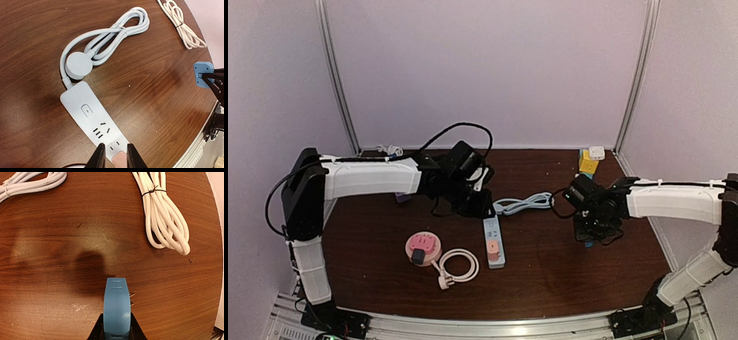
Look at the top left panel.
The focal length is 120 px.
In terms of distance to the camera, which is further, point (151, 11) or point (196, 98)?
point (196, 98)

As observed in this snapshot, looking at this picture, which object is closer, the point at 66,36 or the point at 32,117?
the point at 32,117

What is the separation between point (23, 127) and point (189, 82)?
40.0 centimetres

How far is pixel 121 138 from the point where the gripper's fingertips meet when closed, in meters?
0.08

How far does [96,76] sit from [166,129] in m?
0.20

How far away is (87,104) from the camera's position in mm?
156

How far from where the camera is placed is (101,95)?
193 millimetres

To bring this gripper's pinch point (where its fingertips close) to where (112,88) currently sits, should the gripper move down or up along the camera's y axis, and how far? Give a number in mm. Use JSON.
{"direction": "up", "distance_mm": 51}

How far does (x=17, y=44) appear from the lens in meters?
0.14

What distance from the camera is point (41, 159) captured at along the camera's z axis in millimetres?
144

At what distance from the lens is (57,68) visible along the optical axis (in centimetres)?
16.7

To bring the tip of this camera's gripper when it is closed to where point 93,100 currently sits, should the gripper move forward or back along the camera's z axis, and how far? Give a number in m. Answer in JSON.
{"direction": "forward", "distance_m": 0.067}

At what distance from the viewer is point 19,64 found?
0.466 ft

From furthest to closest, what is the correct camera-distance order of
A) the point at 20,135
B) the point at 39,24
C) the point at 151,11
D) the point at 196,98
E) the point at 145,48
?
the point at 196,98, the point at 151,11, the point at 145,48, the point at 39,24, the point at 20,135

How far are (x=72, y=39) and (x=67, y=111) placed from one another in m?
0.12

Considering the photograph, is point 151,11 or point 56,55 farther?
point 151,11

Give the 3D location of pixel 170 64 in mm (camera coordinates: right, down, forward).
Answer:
(137, -57, 265)

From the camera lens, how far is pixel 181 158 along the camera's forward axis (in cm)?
27.6

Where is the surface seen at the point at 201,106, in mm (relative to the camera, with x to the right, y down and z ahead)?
(293, 65, 324)

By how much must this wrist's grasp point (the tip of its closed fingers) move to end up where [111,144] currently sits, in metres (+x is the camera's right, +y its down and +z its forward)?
(-0.006, 0.034, 0.072)

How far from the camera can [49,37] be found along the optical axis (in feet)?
0.54

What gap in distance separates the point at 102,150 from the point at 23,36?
20.6 cm

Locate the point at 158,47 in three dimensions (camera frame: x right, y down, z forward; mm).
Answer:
(101, -95, 253)

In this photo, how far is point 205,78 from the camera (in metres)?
0.22

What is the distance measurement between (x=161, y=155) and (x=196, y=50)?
0.36m

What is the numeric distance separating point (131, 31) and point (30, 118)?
8.93 inches

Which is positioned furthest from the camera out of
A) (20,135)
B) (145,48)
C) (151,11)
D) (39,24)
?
(151,11)
